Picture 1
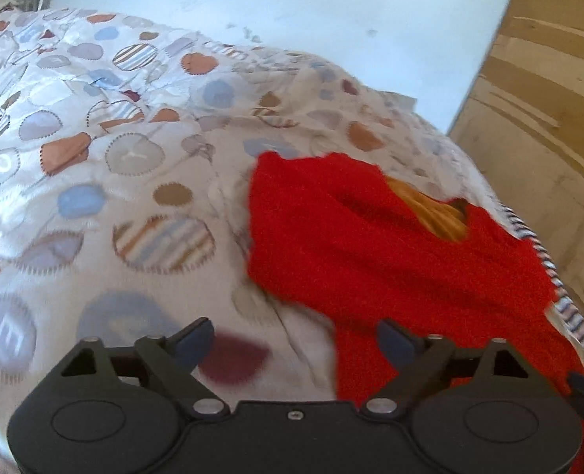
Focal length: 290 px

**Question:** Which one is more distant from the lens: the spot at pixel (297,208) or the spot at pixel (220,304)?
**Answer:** the spot at pixel (297,208)

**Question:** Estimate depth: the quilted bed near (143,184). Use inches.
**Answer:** 10.0 in

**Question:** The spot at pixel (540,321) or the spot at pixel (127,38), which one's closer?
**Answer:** the spot at pixel (540,321)

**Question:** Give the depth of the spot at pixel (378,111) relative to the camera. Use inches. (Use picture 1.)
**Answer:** 21.8 in

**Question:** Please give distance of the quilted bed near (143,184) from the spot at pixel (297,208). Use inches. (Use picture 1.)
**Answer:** 5.9 in

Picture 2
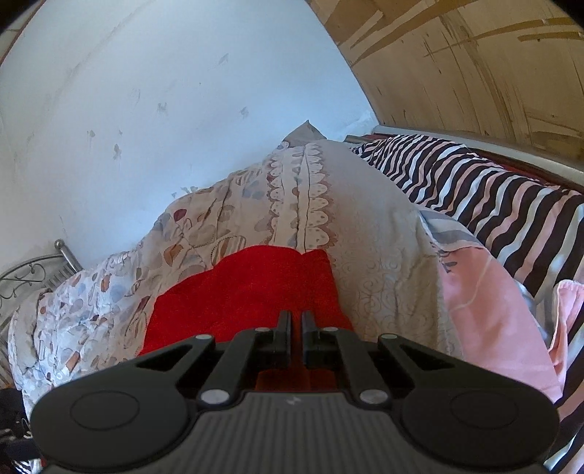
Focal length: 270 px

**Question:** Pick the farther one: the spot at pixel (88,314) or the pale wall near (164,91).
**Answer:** the pale wall near (164,91)

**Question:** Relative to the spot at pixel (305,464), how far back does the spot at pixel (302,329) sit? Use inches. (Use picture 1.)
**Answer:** 6.1 in

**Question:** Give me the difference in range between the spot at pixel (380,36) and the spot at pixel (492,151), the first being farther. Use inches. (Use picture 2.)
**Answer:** 9.3 in

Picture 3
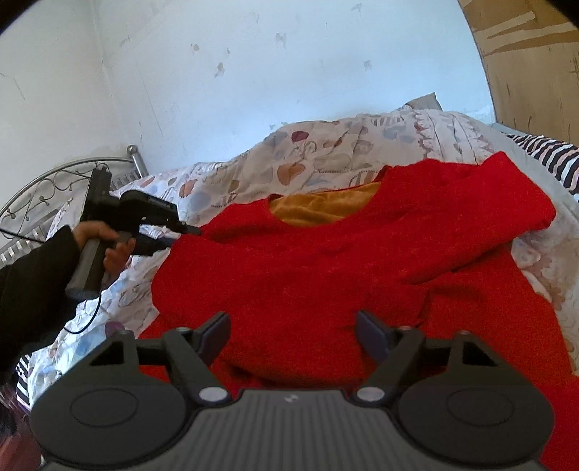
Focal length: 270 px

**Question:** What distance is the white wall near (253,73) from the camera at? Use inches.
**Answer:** 48.2 in

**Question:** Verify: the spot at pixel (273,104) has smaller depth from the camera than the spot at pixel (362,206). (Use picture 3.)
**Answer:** no

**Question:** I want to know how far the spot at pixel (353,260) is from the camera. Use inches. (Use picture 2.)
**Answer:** 11.3 in

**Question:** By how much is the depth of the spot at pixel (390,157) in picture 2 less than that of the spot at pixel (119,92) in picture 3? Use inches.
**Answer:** 35.9 in

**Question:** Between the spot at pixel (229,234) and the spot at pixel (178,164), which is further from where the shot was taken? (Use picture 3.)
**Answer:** the spot at pixel (178,164)

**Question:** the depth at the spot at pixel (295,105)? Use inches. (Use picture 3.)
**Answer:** 50.2 in

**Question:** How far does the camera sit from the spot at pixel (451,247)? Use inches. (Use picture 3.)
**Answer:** 6.9 in

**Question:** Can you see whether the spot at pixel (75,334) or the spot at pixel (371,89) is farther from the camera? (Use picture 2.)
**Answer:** the spot at pixel (371,89)

